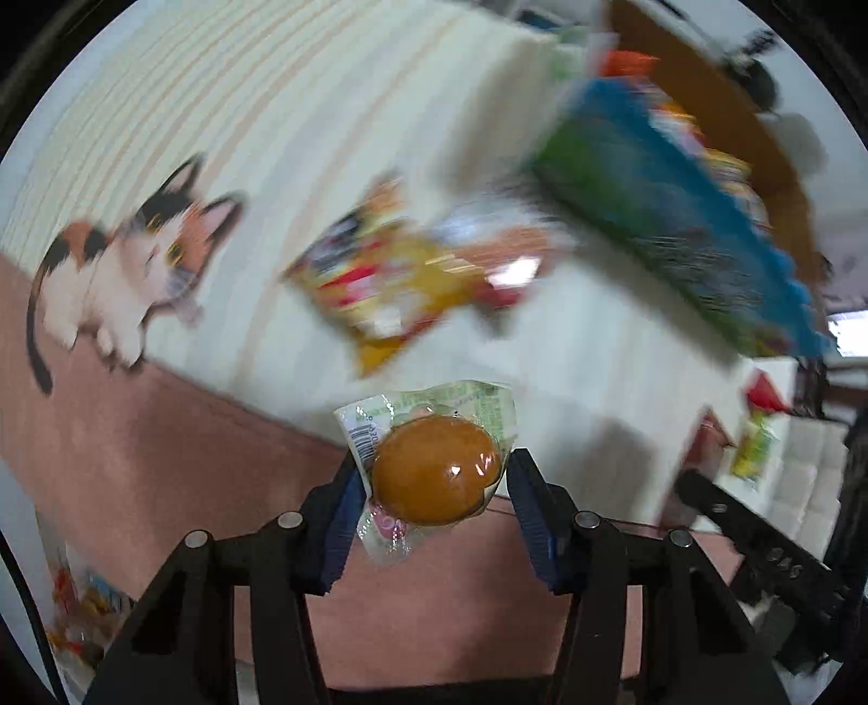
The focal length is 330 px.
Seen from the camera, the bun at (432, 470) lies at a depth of 9.3 cm.
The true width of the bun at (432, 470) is 3.6 cm.
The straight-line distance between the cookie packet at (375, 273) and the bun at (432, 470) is 11.9 cm.
